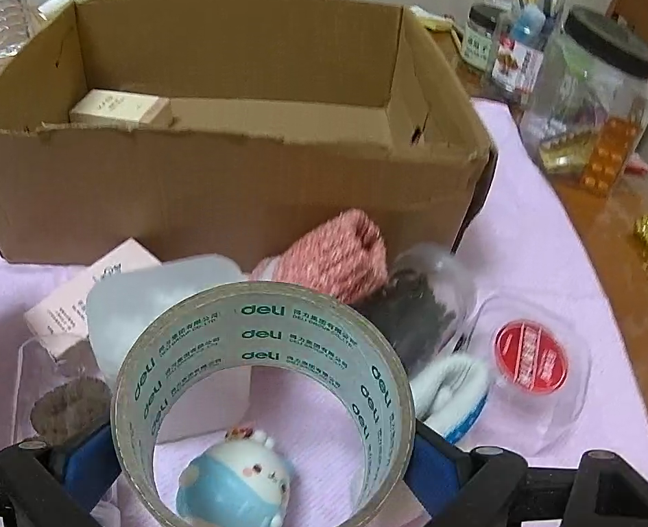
What depth would a depth sensor at the camera report for the red round lid at x=531, y=357?
Options: 24.9 centimeters | 46.4 centimeters
24.9 centimeters
I need to know: is pixel x=0, y=246 over 10 centimeters from the camera?
Options: No | Yes
Yes
Looking at this photo, what's the depth of pixel x=553, y=320?
Options: 27.2 centimeters | 49.4 centimeters
27.2 centimeters
Does pixel x=171, y=449 appear deeper in the image than pixel x=601, y=55?
Options: No | Yes
No
